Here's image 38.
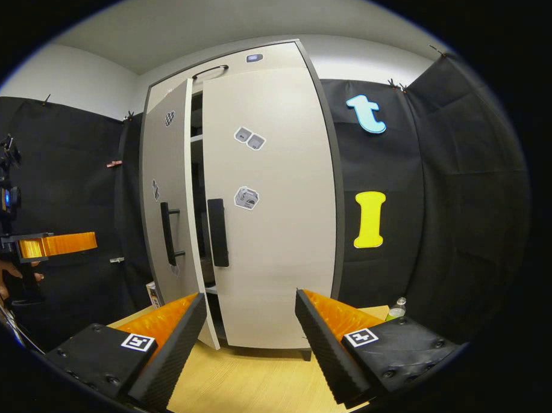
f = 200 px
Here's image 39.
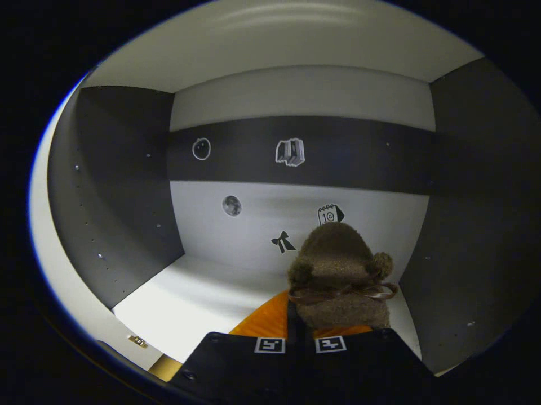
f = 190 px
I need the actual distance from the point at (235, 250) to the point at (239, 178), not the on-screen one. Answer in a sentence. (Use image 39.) The actual distance between the point at (235, 250) and the point at (239, 178) is close to 16.6 cm.
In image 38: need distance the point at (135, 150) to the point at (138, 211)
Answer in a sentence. Measured point to point, the point at (135, 150) and the point at (138, 211) are 49.1 cm apart.
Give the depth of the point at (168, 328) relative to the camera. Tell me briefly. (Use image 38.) The depth of the point at (168, 328) is 7.6 cm.
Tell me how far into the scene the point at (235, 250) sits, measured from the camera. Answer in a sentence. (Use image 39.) The range from the camera to the point at (235, 250) is 35.2 cm.
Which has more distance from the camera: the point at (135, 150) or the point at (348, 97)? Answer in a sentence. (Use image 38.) In terms of distance to the camera, between the point at (348, 97) and the point at (135, 150) the larger belongs to the point at (135, 150).
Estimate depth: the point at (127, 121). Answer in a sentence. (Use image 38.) In camera coordinates, the point at (127, 121) has a depth of 101.0 cm.
